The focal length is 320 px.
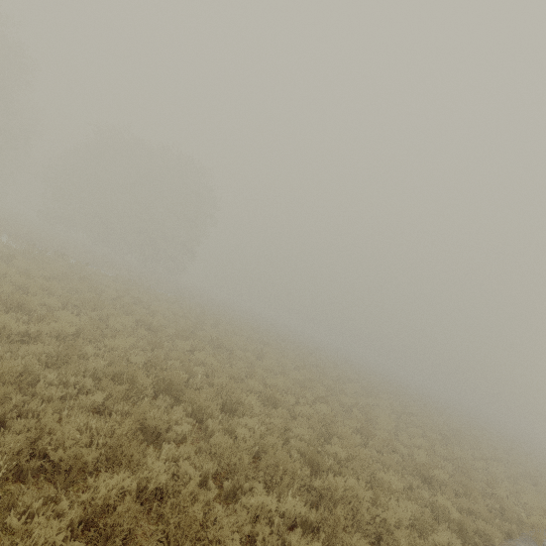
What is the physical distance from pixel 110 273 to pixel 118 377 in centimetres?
2403

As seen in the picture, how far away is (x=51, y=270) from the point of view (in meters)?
14.7

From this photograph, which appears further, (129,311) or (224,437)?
(129,311)

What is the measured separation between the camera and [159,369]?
26.1ft

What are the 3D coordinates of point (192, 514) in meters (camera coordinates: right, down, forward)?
(-0.89, 2.71, 3.56)

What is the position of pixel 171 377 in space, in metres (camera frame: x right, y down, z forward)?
(-2.42, 2.51, 7.70)

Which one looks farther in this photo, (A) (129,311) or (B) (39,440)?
(A) (129,311)

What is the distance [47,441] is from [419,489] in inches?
348

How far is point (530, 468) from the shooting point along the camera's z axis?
17.2 meters

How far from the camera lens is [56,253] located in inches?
864

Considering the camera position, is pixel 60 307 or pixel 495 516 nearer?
pixel 495 516

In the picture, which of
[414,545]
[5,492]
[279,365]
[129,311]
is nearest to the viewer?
[5,492]

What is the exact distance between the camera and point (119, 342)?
8.74 meters

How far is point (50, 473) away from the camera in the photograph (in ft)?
13.7

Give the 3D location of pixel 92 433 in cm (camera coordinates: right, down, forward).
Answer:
(-274, 245, 491)

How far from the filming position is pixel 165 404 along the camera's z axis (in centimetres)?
683

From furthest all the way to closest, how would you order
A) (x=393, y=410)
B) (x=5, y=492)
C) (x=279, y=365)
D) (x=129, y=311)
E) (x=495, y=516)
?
(x=393, y=410) → (x=279, y=365) → (x=129, y=311) → (x=495, y=516) → (x=5, y=492)

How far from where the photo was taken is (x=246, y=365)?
43.8 ft
